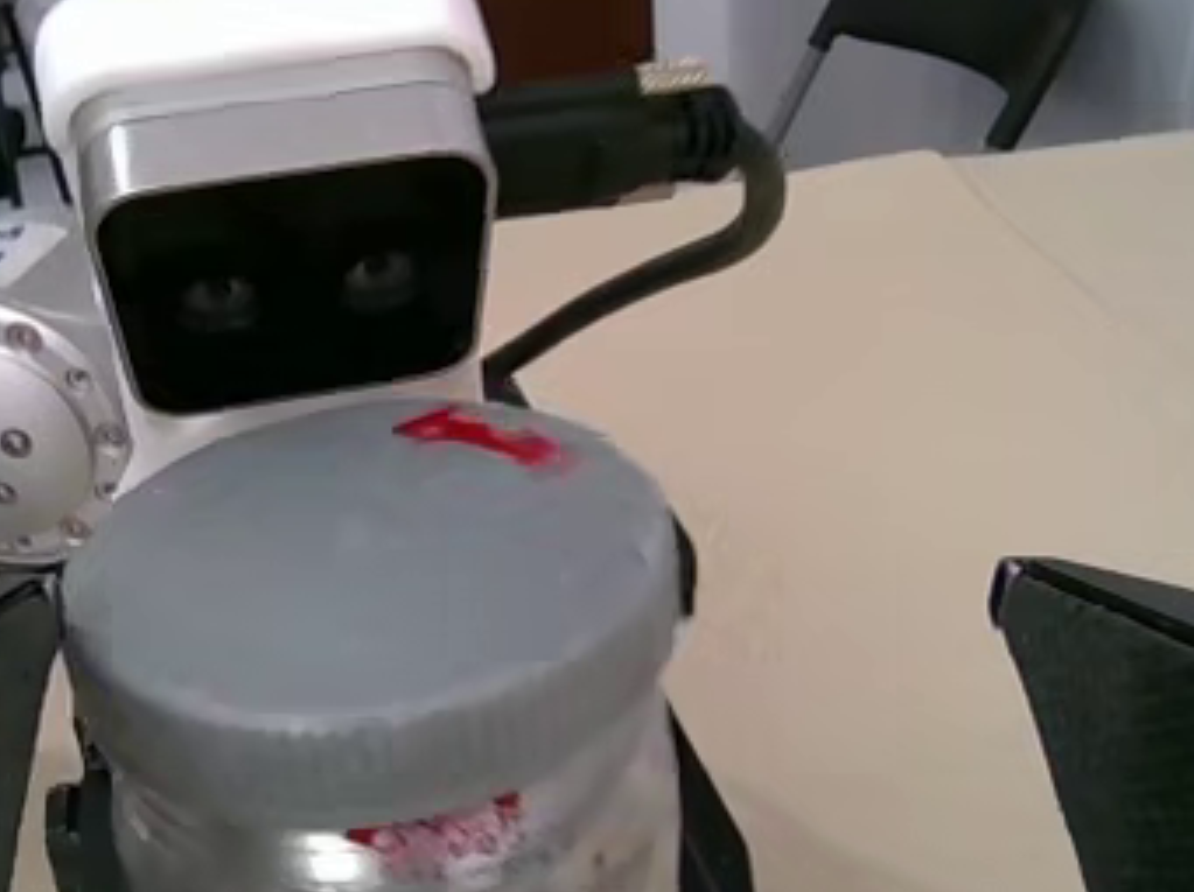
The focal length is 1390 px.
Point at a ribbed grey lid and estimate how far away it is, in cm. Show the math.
Location: (365, 613)
Endpoints: (72, 650), (673, 575)
Size in the image = sqrt((673 - 72)^2 + (650 - 575)^2) = 606 px
Physical size ≈ 4.3 cm
Depth = focal length * physical size / size in the image = 1390 * 4.3 / 606 = 9.9 cm
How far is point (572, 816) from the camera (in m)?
0.095
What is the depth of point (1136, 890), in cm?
8.4
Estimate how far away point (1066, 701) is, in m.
0.094
